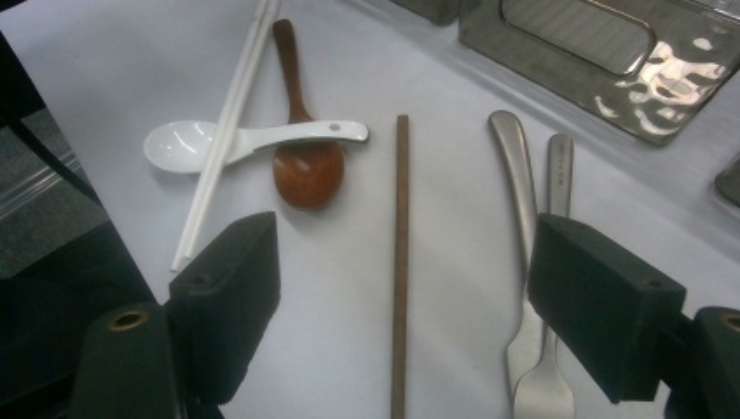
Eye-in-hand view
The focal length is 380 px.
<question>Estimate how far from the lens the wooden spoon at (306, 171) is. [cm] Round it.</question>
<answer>21 cm</answer>
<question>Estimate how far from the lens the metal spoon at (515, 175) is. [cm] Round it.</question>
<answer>21 cm</answer>
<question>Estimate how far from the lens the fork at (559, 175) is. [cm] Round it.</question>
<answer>20 cm</answer>
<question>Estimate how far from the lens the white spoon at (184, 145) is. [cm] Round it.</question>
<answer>23 cm</answer>
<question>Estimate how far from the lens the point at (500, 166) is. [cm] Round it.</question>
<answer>22 cm</answer>
